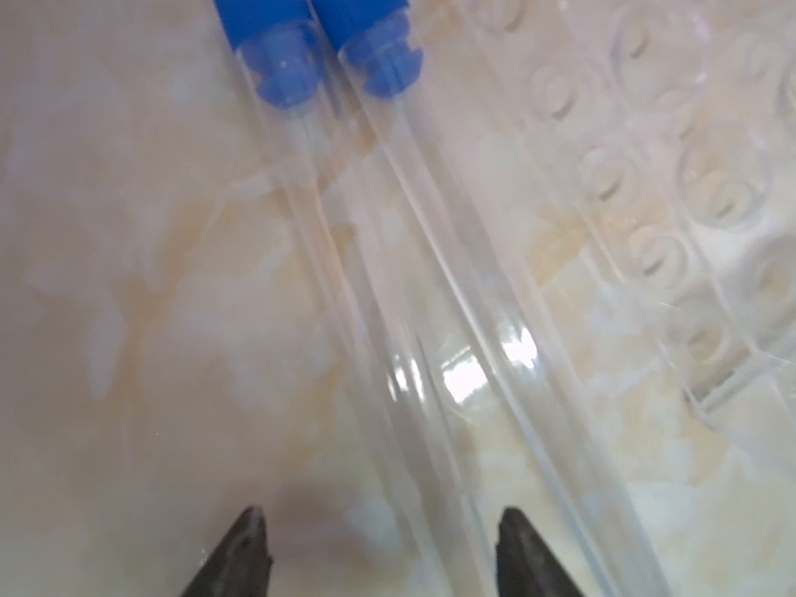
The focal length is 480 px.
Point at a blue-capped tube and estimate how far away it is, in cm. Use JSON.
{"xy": [361, 4], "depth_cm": 8.3}
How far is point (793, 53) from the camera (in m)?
0.103
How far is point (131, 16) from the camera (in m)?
0.089
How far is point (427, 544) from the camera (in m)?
0.107
